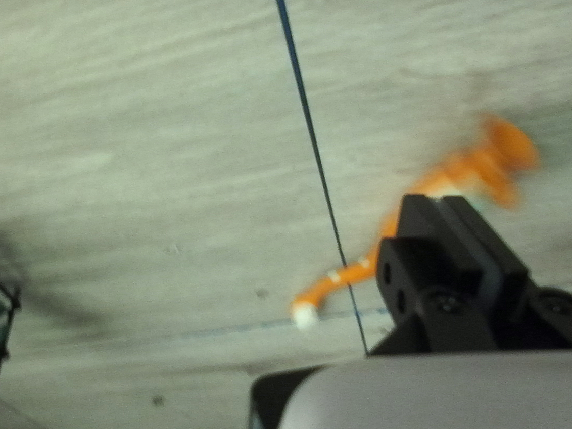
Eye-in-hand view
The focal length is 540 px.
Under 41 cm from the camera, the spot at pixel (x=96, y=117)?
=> Yes.
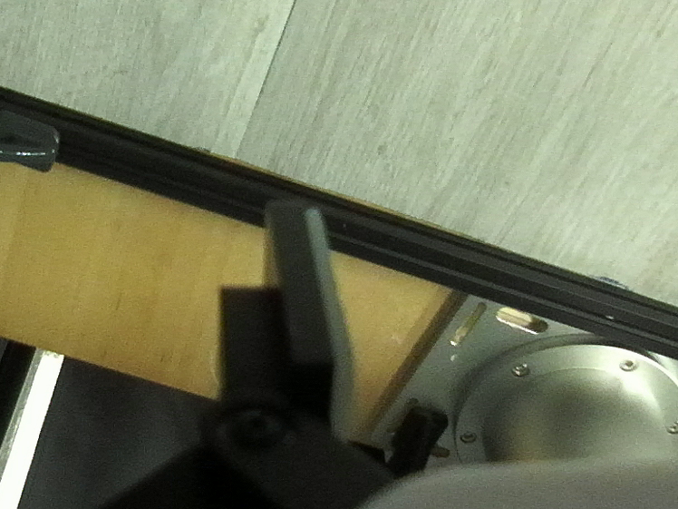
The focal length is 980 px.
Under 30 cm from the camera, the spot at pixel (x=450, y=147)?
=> No.
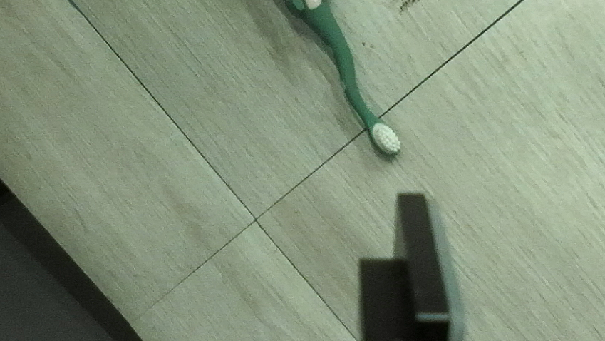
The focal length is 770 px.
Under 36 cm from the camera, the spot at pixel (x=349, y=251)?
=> No.
